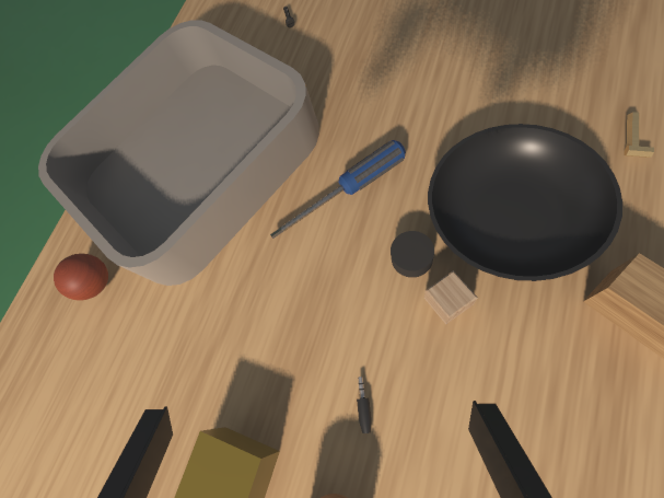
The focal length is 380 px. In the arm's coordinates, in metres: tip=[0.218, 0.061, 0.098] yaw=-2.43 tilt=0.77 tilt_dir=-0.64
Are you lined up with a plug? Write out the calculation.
Plug: at (363, 408)
Where the gripper would land, going straight down: (371, 406)
Error right in the picture: about -0.004 m
Error up in the picture: about 0.000 m
Picture right, in the arm's axes = (cos(yaw), sin(yaw)) = (cos(-2.43), sin(-2.43)) = (-0.757, -0.653)
Picture up, in the arm's axes = (-sin(yaw), cos(yaw)) = (0.653, -0.757)
Move = error right * picture right + error up * picture up = -0.004 * (-0.757, -0.653) + 0.000 * (0.653, -0.757) = (0.003, 0.003) m
Target = tip + move = (0.218, 0.061) + (0.003, 0.003) = (0.221, 0.064) m
Distance to move = sqrt(0.003^2 + 0.003^2) = 0.004 m
Lined up (within 0.02 m)? 0.004 < 0.02, so yes
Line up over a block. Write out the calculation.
Block: at (225, 474)
Where the gripper would land, going straight down: (371, 406)
Error right in the picture: about -0.085 m
Error up in the picture: about -0.035 m
Picture right, in the arm's axes = (cos(yaw), sin(yaw)) = (cos(-2.43), sin(-2.43)) = (-0.757, -0.653)
Picture up, in the arm's axes = (-sin(yaw), cos(yaw)) = (0.653, -0.757)
Move = error right * picture right + error up * picture up = -0.085 * (-0.757, -0.653) + (-0.035) * (0.653, -0.757) = (0.041, 0.082) m
Target = tip + move = (0.218, 0.061) + (0.041, 0.082) = (0.259, 0.143) m
Distance to move = sqrt(0.041^2 + 0.082^2) = 0.092 m
Already lined up (within 0.02 m)? 0.092 >= 0.02, so no
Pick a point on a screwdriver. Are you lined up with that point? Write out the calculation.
Screwdriver: at (357, 177)
Where the gripper would land, going straight down: (371, 406)
Error right in the picture: about 0.003 m
Error up in the picture: about 0.167 m
Picture right, in the arm's axes = (cos(yaw), sin(yaw)) = (cos(-2.43), sin(-2.43)) = (-0.757, -0.653)
Picture up, in the arm's axes = (-sin(yaw), cos(yaw)) = (0.653, -0.757)
Move = error right * picture right + error up * picture up = 0.003 * (-0.757, -0.653) + 0.167 * (0.653, -0.757) = (0.107, -0.128) m
Target = tip + move = (0.218, 0.061) + (0.107, -0.128) = (0.325, -0.067) m
Distance to move = sqrt(0.107^2 + (-0.128)^2) = 0.167 m
Lined up (within 0.02 m)? 0.167 >= 0.02, so no
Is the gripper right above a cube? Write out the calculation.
Cube: at (450, 297)
Where the gripper would land, going straight down: (371, 406)
Error right in the picture: about 0.058 m
Error up in the picture: about 0.065 m
Picture right, in the arm's axes = (cos(yaw), sin(yaw)) = (cos(-2.43), sin(-2.43)) = (-0.757, -0.653)
Picture up, in the arm's axes = (-sin(yaw), cos(yaw)) = (0.653, -0.757)
Move = error right * picture right + error up * picture up = 0.058 * (-0.757, -0.653) + 0.065 * (0.653, -0.757) = (-0.001, -0.087) m
Target = tip + move = (0.218, 0.061) + (-0.001, -0.087) = (0.217, -0.026) m
Distance to move = sqrt((-0.001)^2 + (-0.087)^2) = 0.087 m
Lined up (within 0.02 m)? 0.087 >= 0.02, so no
